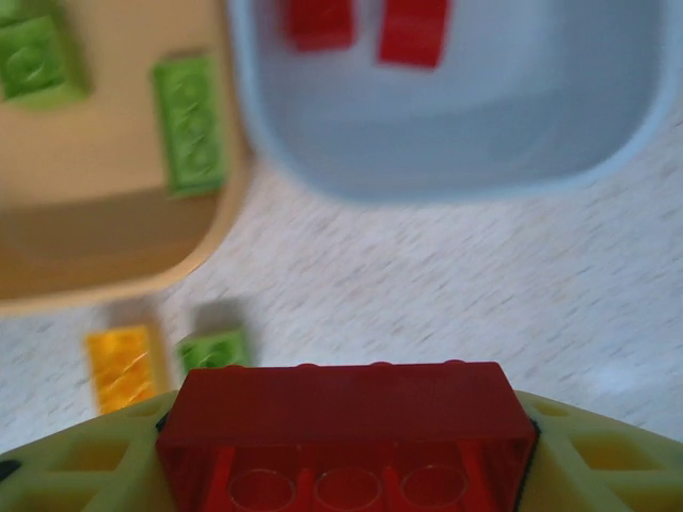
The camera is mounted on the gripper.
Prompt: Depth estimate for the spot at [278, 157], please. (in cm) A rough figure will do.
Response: 16 cm

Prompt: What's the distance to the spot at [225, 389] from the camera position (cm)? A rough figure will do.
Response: 8 cm

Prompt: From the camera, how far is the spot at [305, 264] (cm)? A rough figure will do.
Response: 23 cm

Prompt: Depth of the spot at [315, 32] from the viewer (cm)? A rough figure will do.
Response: 19 cm

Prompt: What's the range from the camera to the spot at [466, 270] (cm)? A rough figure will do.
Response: 23 cm

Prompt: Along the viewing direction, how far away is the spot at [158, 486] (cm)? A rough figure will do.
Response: 7 cm

